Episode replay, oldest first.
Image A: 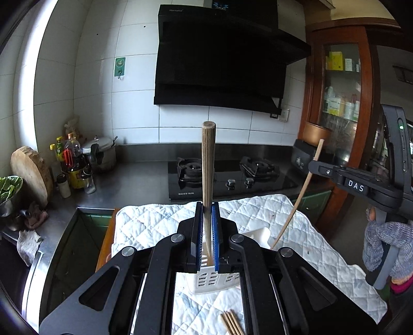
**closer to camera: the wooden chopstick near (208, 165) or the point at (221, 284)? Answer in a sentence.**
The wooden chopstick near (208, 165) is in front.

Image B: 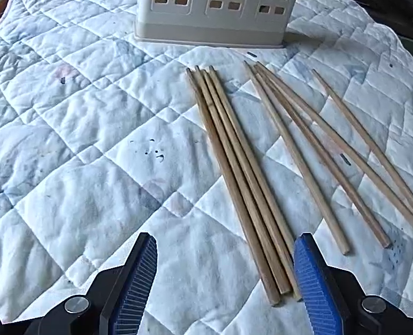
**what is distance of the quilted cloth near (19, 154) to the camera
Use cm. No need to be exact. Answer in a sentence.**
The depth is 22 cm.

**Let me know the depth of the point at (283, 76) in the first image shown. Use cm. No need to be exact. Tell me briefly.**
About 93 cm.

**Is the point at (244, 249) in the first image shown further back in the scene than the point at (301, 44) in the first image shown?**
no

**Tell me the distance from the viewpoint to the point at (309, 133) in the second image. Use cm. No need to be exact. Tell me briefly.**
Approximately 28 cm.

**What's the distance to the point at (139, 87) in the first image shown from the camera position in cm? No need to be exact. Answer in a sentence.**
It's roughly 85 cm from the lens.

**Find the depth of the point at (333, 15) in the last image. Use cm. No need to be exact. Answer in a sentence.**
It's about 57 cm away.

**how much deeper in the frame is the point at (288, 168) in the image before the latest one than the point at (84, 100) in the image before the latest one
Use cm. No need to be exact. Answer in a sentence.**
That's about 32 cm.

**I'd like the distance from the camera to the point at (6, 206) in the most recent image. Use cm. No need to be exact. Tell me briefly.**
Somewhere near 19 cm.

